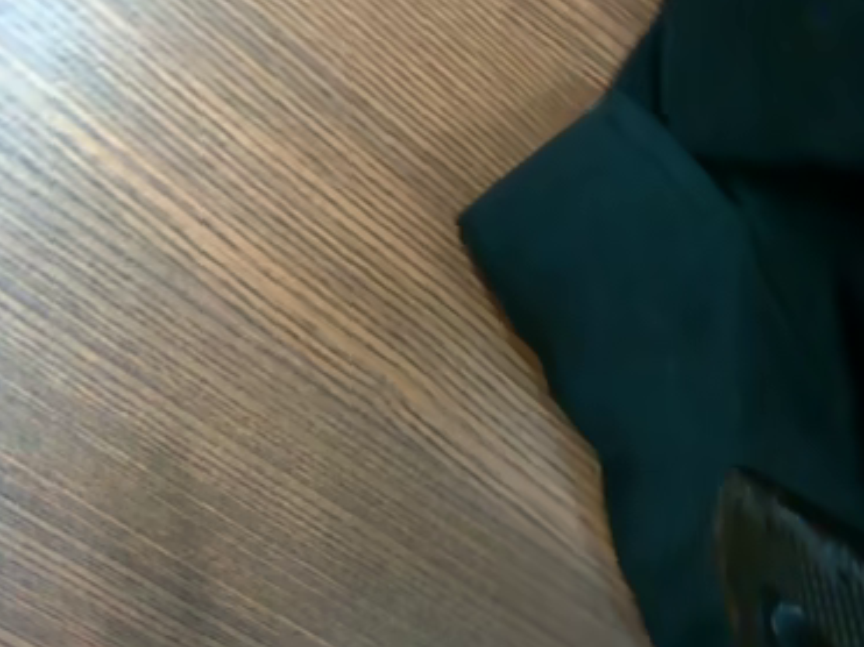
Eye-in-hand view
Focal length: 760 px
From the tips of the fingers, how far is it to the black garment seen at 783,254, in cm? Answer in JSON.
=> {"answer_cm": 17.1}
